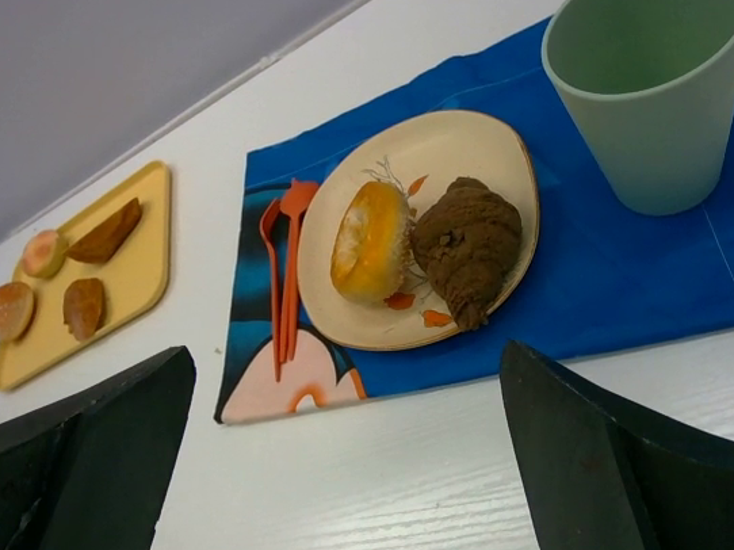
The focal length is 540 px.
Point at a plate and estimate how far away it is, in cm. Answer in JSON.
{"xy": [432, 149], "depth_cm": 42.5}
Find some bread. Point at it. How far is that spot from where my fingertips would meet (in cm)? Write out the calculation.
Where the fingertips would meet: at (345, 359), depth ≈ 14.9 cm
Bread: at (11, 305), depth ≈ 66.3 cm
Ahead = object depth − fingertip depth = 66.3 − 14.9 = 51.4 cm
Right of the fingertips ≈ -43.6 cm
Down from the fingertips ≈ 0.1 cm
Distance = √(ahead² + right² + down²) = √(51.4² + (-43.6)² + 0.1²) = 67.4 cm
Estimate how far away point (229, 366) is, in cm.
46.0
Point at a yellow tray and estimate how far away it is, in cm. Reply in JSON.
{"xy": [134, 275], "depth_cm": 60.3}
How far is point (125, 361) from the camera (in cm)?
54.8
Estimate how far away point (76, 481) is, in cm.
9.1
